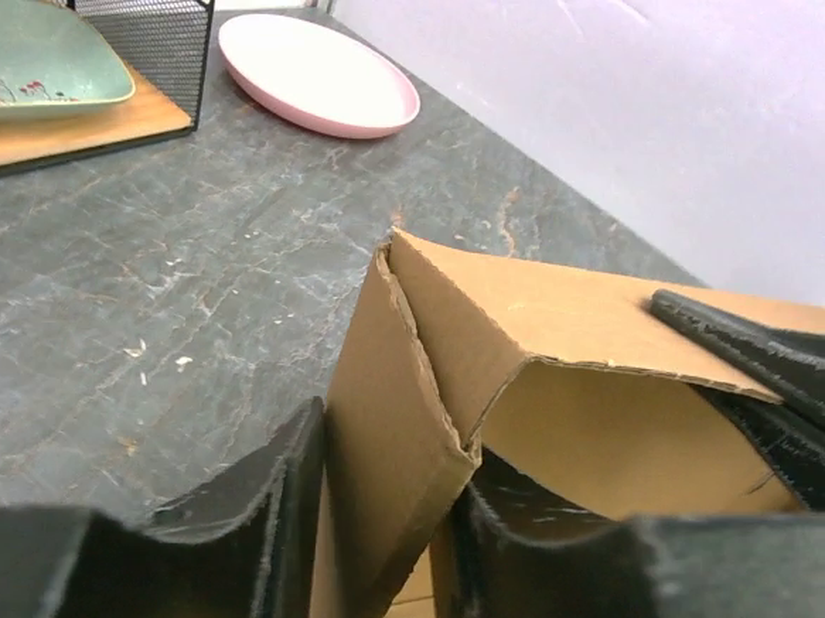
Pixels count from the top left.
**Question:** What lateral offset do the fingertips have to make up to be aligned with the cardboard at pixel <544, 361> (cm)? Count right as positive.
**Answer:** 2.6

